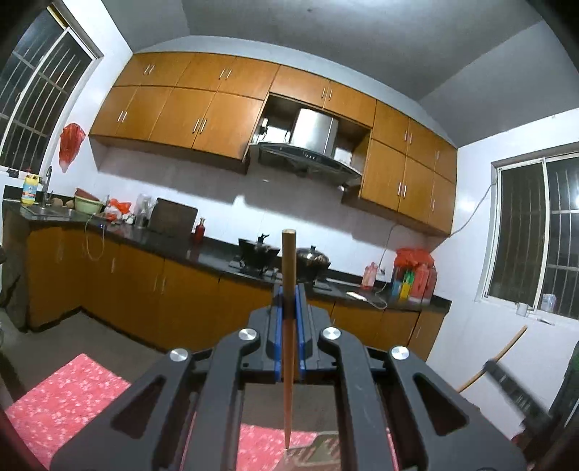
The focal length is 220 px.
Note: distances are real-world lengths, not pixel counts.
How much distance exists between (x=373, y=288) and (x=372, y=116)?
158.1 cm

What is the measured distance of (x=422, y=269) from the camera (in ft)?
5.73

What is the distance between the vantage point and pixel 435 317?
155.2 cm

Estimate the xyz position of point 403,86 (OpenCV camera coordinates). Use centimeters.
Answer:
(113.2, -147.9, 161.0)

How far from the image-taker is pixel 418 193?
1.72 meters

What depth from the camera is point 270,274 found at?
1.48 meters

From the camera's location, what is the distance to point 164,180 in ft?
5.83

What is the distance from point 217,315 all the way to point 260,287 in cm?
33.6

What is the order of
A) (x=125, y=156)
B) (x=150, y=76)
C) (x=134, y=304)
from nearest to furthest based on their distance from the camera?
(x=134, y=304)
(x=150, y=76)
(x=125, y=156)

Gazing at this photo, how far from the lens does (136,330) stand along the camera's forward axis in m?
1.21

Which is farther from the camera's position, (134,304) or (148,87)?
(148,87)

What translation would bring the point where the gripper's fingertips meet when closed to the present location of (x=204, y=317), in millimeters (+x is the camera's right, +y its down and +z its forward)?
(-538, 485, 1156)

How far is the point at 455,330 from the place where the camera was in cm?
140.2

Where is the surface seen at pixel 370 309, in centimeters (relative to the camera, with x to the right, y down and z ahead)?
(57.8, 52.0, 144.9)

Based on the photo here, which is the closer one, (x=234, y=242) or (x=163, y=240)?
(x=163, y=240)

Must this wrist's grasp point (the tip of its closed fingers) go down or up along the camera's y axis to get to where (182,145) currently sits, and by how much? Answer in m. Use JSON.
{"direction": "up", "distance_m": 0.717}

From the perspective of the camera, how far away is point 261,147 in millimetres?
1474

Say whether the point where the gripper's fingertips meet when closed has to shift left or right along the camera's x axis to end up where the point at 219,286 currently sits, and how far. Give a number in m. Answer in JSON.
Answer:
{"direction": "left", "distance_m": 0.425}

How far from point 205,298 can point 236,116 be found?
4.325ft

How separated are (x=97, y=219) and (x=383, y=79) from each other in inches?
112.81

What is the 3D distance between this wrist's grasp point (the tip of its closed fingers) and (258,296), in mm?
1265

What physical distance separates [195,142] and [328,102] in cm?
110.9

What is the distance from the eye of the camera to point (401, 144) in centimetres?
168.9

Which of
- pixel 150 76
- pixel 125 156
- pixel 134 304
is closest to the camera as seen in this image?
pixel 134 304

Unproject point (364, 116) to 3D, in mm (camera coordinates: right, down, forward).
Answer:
(650, -1026, 1630)

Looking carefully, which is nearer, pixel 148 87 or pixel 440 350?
pixel 148 87

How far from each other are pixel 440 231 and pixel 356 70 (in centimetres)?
179.4
